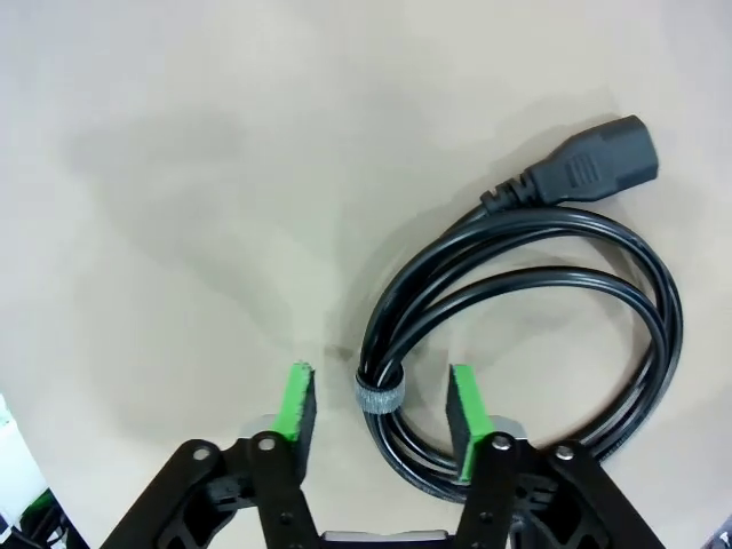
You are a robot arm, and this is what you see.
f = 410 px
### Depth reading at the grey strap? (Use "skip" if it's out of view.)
About 6 in.

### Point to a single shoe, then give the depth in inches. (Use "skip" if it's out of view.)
skip

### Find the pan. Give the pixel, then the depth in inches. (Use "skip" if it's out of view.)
skip

